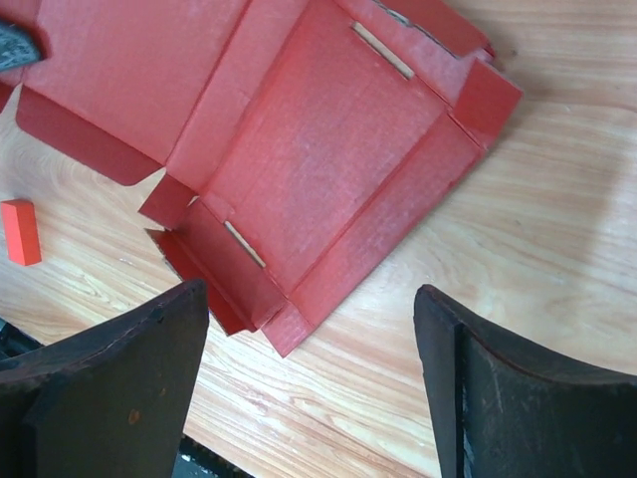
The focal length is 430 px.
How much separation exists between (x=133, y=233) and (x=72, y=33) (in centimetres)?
12.6

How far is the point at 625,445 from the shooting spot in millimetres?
46

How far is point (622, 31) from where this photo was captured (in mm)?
135

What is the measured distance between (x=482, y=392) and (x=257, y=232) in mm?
167

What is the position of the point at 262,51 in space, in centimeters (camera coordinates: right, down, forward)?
(-2.7, -8.9, 20.2)

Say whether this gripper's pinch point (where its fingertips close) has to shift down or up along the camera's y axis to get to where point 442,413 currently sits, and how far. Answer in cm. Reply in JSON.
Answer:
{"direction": "down", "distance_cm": 2.8}

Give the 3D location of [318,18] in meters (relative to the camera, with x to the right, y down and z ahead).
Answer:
(0.000, -0.097, 0.186)

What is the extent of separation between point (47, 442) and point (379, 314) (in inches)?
6.16

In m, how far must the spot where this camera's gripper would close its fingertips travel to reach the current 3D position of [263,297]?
0.094

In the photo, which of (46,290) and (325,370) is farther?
(46,290)

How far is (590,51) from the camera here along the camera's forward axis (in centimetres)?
14.1

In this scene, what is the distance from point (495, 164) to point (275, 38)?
0.115 metres

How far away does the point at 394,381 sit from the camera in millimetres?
210

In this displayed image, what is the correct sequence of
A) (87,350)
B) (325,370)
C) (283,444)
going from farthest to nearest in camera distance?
(283,444)
(325,370)
(87,350)

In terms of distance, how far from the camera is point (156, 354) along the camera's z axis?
10.6cm

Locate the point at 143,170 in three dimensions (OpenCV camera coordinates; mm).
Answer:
(-98, -38, 241)

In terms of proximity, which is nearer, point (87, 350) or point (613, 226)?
point (87, 350)

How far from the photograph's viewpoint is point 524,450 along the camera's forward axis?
0.064m

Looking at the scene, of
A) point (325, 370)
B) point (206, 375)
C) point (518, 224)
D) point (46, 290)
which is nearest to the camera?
point (518, 224)

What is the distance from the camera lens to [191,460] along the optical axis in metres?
0.315

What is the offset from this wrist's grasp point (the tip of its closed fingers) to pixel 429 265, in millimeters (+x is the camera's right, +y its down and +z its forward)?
(52, -6, 38)

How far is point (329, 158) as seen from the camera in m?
0.200

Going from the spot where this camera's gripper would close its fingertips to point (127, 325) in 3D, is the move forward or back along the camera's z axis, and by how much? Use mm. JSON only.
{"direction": "back", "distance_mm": 49}

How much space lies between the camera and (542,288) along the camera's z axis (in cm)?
16.5

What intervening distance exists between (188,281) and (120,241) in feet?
0.598

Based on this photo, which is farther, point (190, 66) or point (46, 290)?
point (46, 290)

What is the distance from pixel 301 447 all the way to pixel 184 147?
0.186 meters
